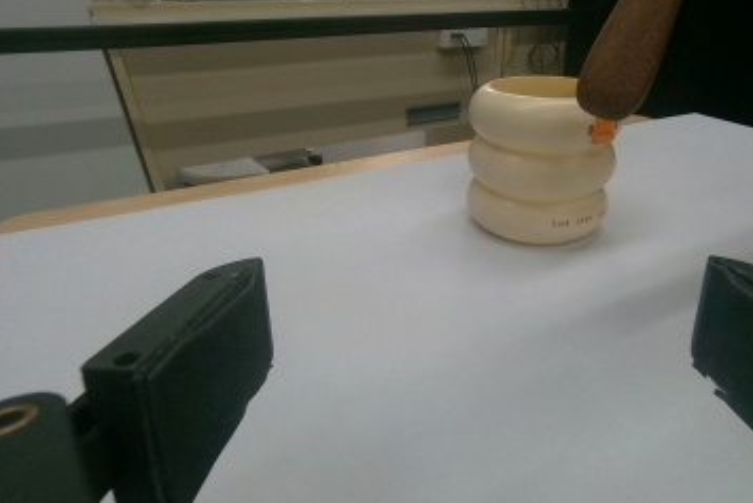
Can you estimate how wide the cream holder at (541, 162) actually is? Report lengths in millimetres. Just the number.
Answer:
94
depth from camera for the cream holder at (541, 162)
Report lengths in millimetres. Just the number.
Answer:
286
